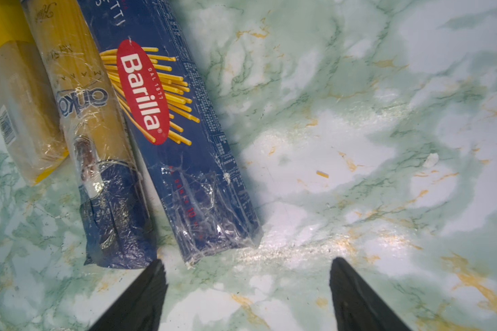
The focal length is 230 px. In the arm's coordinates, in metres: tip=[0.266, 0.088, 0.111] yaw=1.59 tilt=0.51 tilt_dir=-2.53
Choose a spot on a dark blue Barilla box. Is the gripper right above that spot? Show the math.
Dark blue Barilla box: at (163, 119)
Where the gripper would land: (280, 199)
Gap right in the picture ≈ -0.083 m
Gap up in the picture ≈ 0.063 m
Picture right, in the arm's axes = (cos(yaw), sin(yaw)) = (cos(1.59), sin(1.59)) = (-0.019, 1.000)
Picture up, in the arm's axes = (-sin(yaw), cos(yaw)) = (-1.000, -0.019)
Move = gap right × picture right + gap up × picture up = -0.083 × (-0.019, 1.000) + 0.063 × (-1.000, -0.019) = (-0.061, -0.084) m
Goal = tip + move = (0.266, 0.088) + (-0.061, -0.084) = (0.205, 0.004) m
Length of the move = √((-0.061)² + (-0.084)²) = 0.104 m
Lined up (within 0.02 m)? 0.104 ≥ 0.02, so no
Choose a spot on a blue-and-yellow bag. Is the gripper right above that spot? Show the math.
Blue-and-yellow bag: at (90, 119)
Where the gripper would land: (280, 199)
Gap right in the picture ≈ -0.173 m
Gap up in the picture ≈ 0.064 m
Picture right, in the arm's axes = (cos(yaw), sin(yaw)) = (cos(1.59), sin(1.59)) = (-0.019, 1.000)
Picture up, in the arm's axes = (-sin(yaw), cos(yaw)) = (-1.000, -0.019)
Move = gap right × picture right + gap up × picture up = -0.173 × (-0.019, 1.000) + 0.064 × (-1.000, -0.019) = (-0.061, -0.174) m
Goal = tip + move = (0.266, 0.088) + (-0.061, -0.174) = (0.205, -0.086) m
Length of the move = √((-0.061)² + (-0.174)²) = 0.184 m
Lined up (within 0.02 m)? 0.184 ≥ 0.02, so no
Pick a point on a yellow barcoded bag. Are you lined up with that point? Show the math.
Yellow barcoded bag: at (5, 84)
Where the gripper would land: (280, 199)
Gap right in the picture ≈ -0.280 m
Gap up in the picture ≈ 0.099 m
Picture right, in the arm's axes = (cos(yaw), sin(yaw)) = (cos(1.59), sin(1.59)) = (-0.019, 1.000)
Picture up, in the arm's axes = (-sin(yaw), cos(yaw)) = (-1.000, -0.019)
Move = gap right × picture right + gap up × picture up = -0.280 × (-0.019, 1.000) + 0.099 × (-1.000, -0.019) = (-0.094, -0.282) m
Goal = tip + move = (0.266, 0.088) + (-0.094, -0.282) = (0.172, -0.194) m
Length of the move = √((-0.094)² + (-0.282)²) = 0.297 m
Lined up (within 0.02 m)? 0.297 ≥ 0.02, so no
